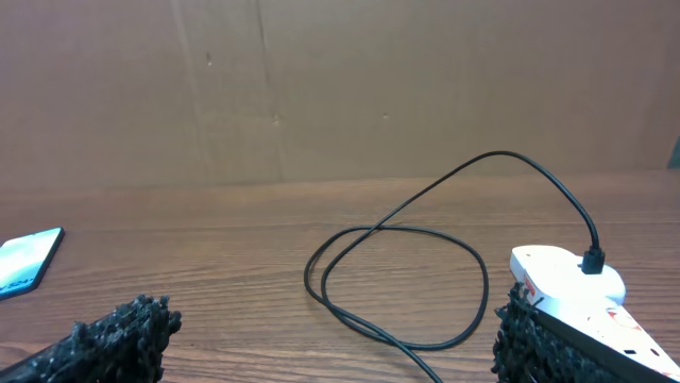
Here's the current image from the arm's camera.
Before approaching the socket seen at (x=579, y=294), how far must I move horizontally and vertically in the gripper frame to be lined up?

19.1 cm to the right, 11.6 cm down

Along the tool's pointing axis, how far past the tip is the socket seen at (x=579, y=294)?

Roughly 14.1 cm

